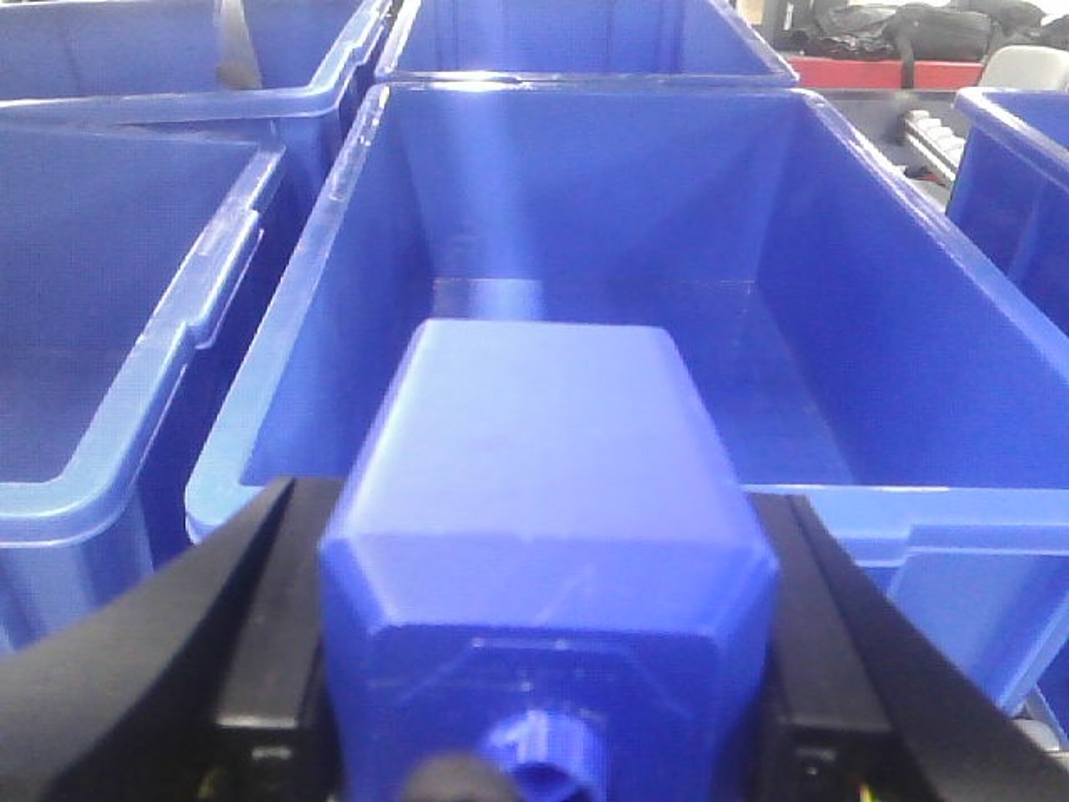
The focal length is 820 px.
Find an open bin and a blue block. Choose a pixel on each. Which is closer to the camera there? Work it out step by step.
Open bin: pixel (869, 420), depth ≈ 51.0 cm
Blue block: pixel (543, 553), depth ≈ 7.3 cm
Depths: 7.3 < 51.0
Closer: blue block
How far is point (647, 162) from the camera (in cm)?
67.8
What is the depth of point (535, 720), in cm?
7.1
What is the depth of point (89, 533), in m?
0.290
